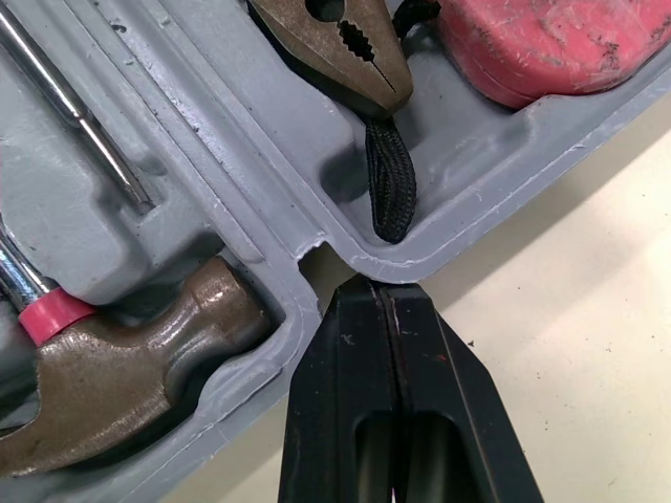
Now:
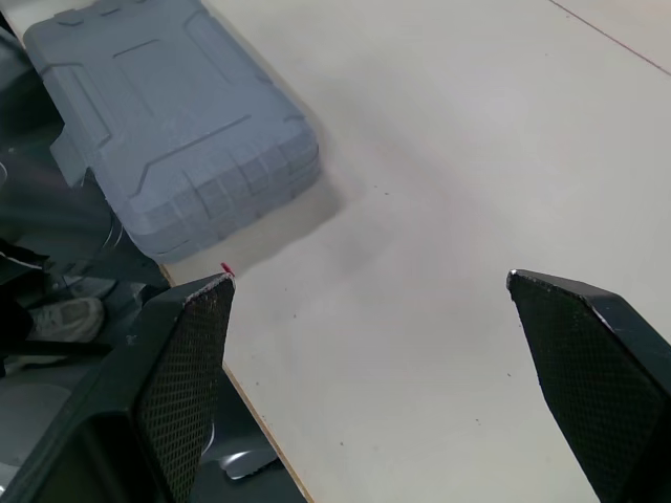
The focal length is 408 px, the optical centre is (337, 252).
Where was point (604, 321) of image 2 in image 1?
on the gripper
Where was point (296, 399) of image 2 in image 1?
out of view
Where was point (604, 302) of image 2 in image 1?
on the gripper
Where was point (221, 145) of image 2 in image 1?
out of view
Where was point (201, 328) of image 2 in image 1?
on the gripper
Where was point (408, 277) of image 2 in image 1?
out of view
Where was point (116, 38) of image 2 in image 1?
out of view
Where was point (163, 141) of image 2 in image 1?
out of view
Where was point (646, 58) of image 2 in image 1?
out of view
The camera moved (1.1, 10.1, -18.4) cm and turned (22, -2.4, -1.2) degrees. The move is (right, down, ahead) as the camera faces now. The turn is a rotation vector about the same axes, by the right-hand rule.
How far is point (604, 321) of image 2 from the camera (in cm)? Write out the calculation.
Same point in image 1: it moves with the camera, so can't triangulate
Estimated depth ≈ 6.8 cm
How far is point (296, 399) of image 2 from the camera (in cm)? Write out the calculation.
Same point in image 1: out of view, so can't triangulate
Estimated depth ≈ 20.8 cm
